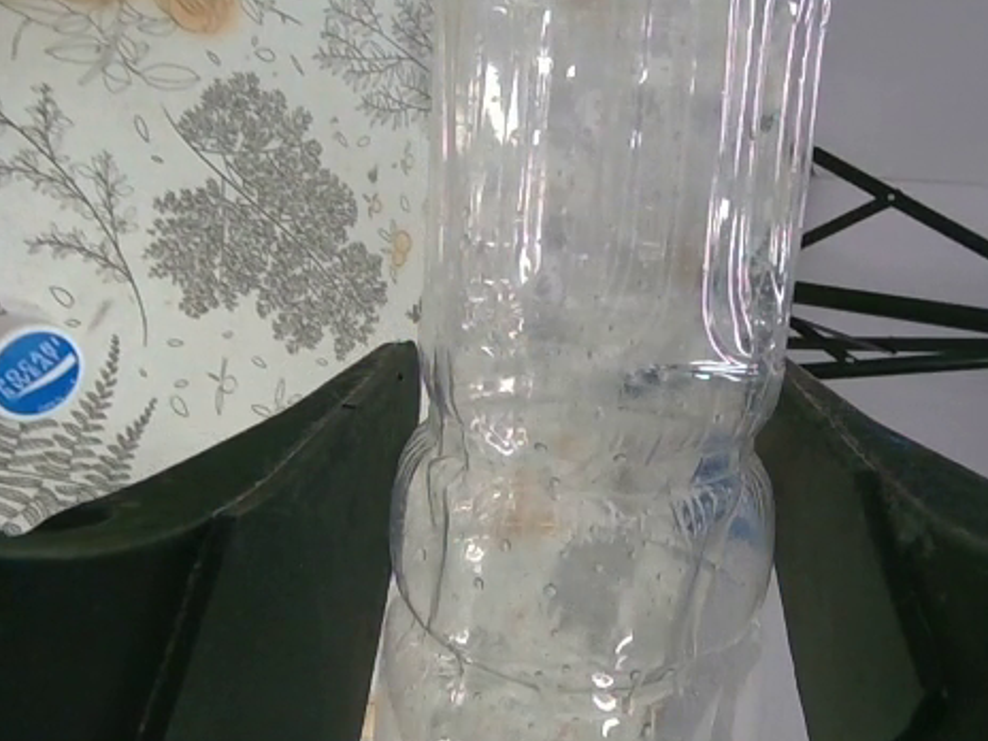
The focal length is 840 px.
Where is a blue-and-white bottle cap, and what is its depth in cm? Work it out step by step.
Location: (20, 367)
Opposite edges: (17, 316), (17, 420)
Span in the image = 420 - 316 = 104 px
Actual span ≈ 3.0 cm
Depth = focal length · actual span / span in the image = 840 · 3.0 / 104 = 24.2 cm
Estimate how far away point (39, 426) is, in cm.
25.6
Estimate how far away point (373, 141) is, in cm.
36.4
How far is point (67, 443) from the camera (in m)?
0.264
